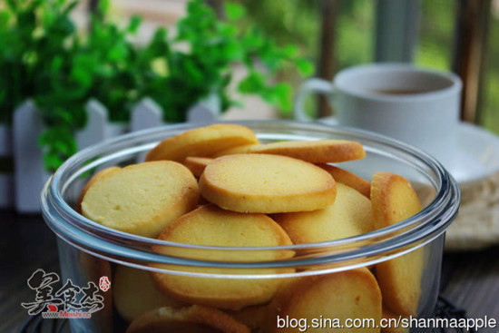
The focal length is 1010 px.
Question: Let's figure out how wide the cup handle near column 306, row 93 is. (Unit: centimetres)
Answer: 2.4cm

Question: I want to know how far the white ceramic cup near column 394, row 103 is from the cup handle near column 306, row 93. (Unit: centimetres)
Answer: 11.9cm

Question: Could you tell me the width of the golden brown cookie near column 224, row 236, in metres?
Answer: 0.052m

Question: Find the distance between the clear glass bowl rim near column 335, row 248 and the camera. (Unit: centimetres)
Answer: 35.3cm

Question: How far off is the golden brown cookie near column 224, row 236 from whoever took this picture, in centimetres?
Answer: 37.2cm

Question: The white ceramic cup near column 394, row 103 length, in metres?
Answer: 0.097m

